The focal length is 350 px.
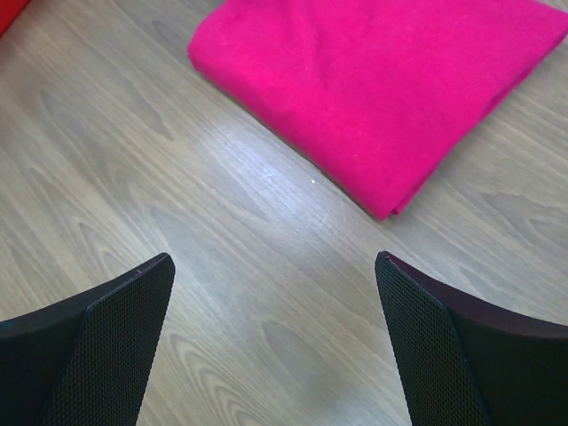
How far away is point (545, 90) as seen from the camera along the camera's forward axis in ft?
0.938

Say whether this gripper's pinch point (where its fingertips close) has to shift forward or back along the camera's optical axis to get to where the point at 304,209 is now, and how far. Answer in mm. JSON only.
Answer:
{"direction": "forward", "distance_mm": 160}

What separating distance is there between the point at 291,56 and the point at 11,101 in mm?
345

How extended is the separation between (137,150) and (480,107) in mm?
320

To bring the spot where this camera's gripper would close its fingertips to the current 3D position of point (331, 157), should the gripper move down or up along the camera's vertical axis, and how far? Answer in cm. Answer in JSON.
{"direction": "up", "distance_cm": 6.8}

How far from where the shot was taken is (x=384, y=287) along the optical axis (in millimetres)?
138

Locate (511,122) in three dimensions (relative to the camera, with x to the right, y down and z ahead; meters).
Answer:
(0.187, -0.076, 0.286)

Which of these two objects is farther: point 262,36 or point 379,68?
point 262,36

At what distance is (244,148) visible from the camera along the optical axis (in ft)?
1.096

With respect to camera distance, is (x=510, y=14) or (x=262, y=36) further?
(x=262, y=36)

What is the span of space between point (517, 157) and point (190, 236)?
29.0 cm

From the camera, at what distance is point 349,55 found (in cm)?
31.0

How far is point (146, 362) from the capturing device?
0.394 feet

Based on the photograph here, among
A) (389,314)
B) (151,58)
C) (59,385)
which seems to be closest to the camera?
(59,385)

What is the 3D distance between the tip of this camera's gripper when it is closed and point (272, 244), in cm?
16.1

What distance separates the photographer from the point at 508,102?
0.953 feet

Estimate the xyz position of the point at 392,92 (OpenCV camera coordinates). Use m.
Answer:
(0.089, -0.103, 0.292)

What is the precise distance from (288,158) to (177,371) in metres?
0.215

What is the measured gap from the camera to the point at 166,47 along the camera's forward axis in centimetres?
38.0

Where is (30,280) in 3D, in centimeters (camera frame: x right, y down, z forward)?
(-26.6, 6.8, 35.8)

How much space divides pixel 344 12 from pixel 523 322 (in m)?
0.330

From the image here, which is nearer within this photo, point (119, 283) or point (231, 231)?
point (119, 283)

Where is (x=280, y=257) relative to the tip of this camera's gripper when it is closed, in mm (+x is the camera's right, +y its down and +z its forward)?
(1, 18, 156)

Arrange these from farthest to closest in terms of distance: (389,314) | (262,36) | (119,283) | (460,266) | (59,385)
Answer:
1. (262,36)
2. (460,266)
3. (389,314)
4. (119,283)
5. (59,385)

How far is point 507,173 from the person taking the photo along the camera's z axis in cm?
27.9

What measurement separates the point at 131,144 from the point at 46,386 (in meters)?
0.332

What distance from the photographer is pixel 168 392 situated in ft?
0.995
